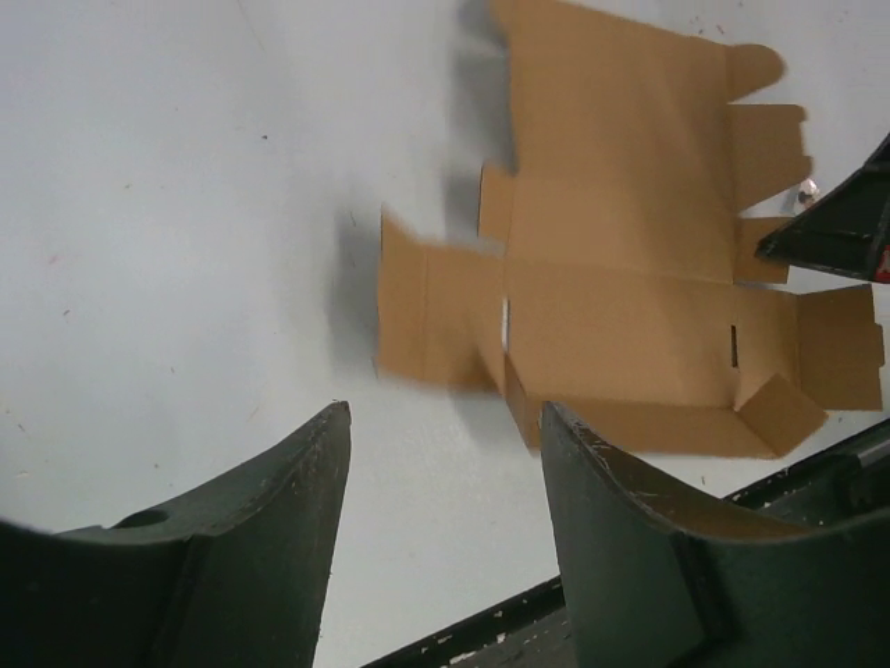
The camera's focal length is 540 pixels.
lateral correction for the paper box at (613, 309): Right
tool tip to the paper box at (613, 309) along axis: 15.8 centimetres
